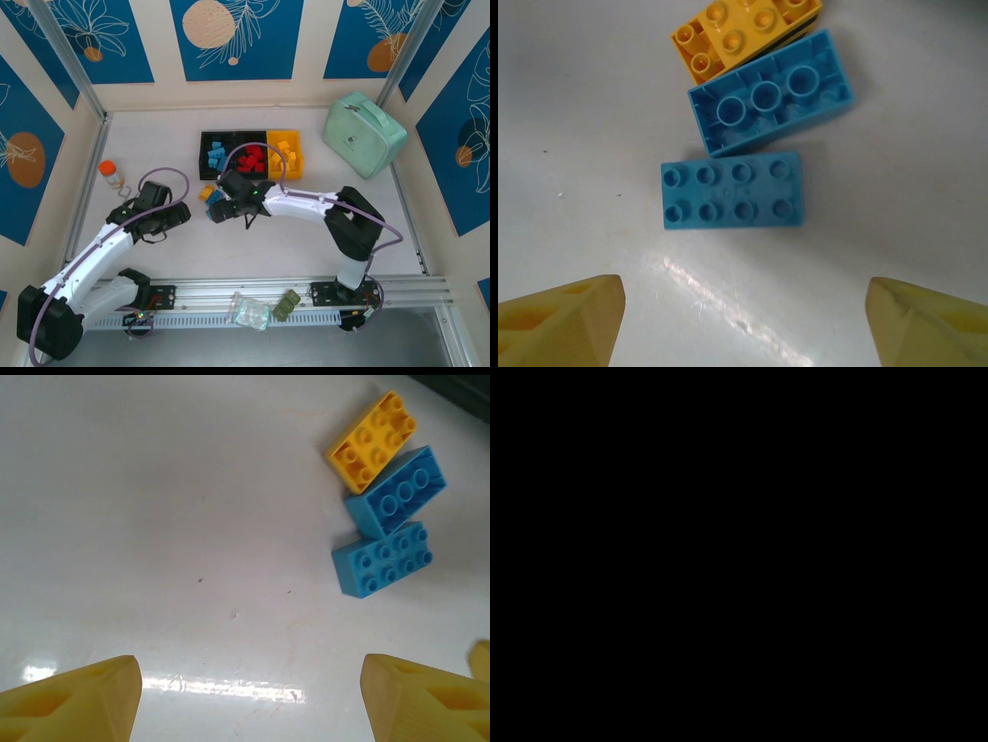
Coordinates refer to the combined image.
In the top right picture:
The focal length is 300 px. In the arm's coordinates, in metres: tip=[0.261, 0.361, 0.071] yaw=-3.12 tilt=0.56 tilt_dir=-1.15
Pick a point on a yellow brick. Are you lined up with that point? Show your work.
Yellow brick: pixel (739, 34)
Where the gripper would land: (771, 258)
Offset right in the picture ≈ -0.009 m
Offset up in the picture ≈ 0.098 m
Picture right, in the arm's axes = (cos(yaw), sin(yaw)) = (cos(-3.12), sin(-3.12)) = (-1.000, -0.022)
Picture up, in the arm's axes = (-sin(yaw), cos(yaw)) = (0.022, -1.000)
Move = offset right × picture right + offset up × picture up = -0.009 × (-1.000, -0.022) + 0.098 × (0.022, -1.000) = (0.011, -0.098) m
Goal = tip + move = (0.261, 0.361) + (0.011, -0.098) = (0.272, 0.263) m
Length of the move = √(0.011² + (-0.098)²) = 0.099 m
Lined up (within 0.02 m)? 0.099 ≥ 0.02, so no
